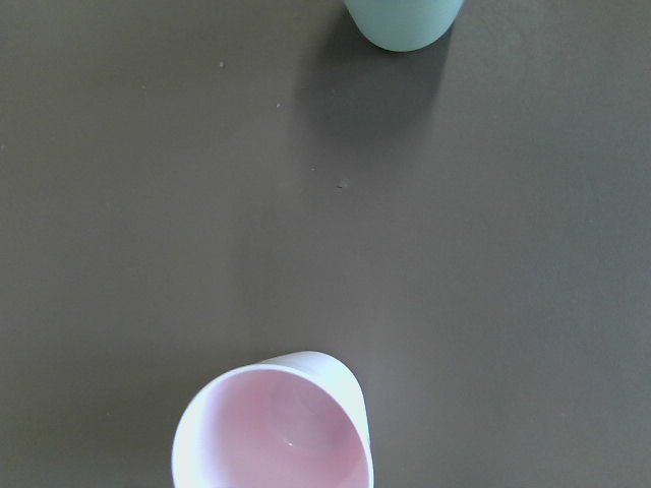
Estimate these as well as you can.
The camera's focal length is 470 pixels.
depth to the spot at (297, 310):
25.6 cm
the spot at (59, 473) z-depth:
27.7 cm
distance from camera to the spot at (591, 414):
23.0 cm
the spot at (569, 170) camera depth:
23.6 cm
the spot at (171, 400) distance from lens:
26.7 cm
the spot at (218, 17) depth estimate:
27.0 cm
viewer distance to the spot at (107, 20):
28.2 cm
range the spot at (59, 473) to the spot at (171, 400):
8.5 cm
